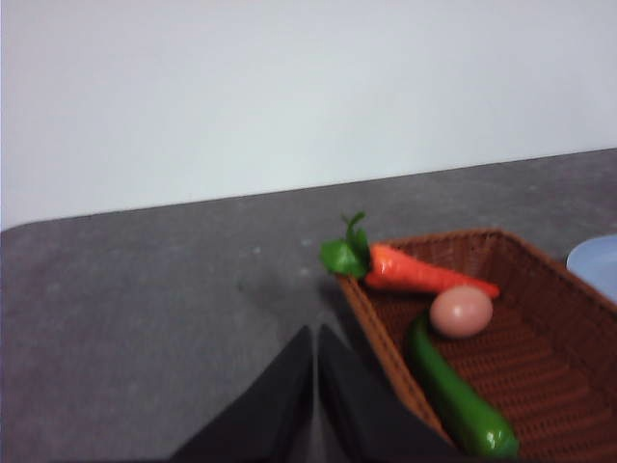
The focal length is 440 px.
Q1. How far should the jaws open to grab the pinkish egg-like ball @ column 461, row 311 (inches)? A rough figure will do.
A1. 2 inches

Q2. how far away is the pinkish egg-like ball @ column 461, row 311 from the basket @ column 543, row 362
(Unit: inches) A rough figure will do.
A2. 3 inches

Q3. How far apart, point to point, are the green pepper @ column 474, row 423 and the red-orange carrot @ column 395, row 270 (inches)? A rough figure will do.
A3. 6 inches

